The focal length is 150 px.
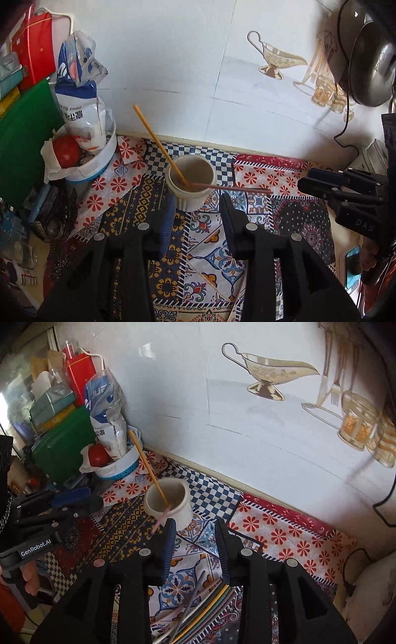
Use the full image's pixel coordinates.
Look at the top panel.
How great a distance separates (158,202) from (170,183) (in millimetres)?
94

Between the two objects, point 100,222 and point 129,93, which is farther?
point 129,93

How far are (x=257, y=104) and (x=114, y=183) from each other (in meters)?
0.371

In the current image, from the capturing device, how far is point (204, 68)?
24.9 centimetres

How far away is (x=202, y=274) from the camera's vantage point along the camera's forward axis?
232 millimetres

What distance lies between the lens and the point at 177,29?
190mm

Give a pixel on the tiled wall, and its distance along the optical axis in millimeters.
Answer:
[173,61], 241 millimeters

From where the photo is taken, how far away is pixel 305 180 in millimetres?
137

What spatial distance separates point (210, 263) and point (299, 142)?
14.94 inches

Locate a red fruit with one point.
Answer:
(67, 151)

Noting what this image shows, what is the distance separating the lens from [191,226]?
29.2 centimetres

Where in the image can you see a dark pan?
[366,56]

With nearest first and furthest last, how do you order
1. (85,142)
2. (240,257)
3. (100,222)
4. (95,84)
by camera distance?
(240,257) → (95,84) → (85,142) → (100,222)

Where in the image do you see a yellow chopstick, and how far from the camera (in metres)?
(153, 135), 0.239 metres

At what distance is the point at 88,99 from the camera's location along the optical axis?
17.8 cm

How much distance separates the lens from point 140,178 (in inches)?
13.65

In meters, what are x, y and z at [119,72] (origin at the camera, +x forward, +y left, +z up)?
(0.253, 0.167, 0.185)

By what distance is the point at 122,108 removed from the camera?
1.068 feet

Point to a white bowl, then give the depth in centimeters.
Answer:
(99, 158), 25.3 centimeters

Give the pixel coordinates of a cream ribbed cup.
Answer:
(190, 195)

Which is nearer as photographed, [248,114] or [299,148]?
[248,114]

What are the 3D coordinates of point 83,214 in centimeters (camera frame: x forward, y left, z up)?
(23.6, 24.0, -11.6)

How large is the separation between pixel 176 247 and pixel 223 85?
332mm
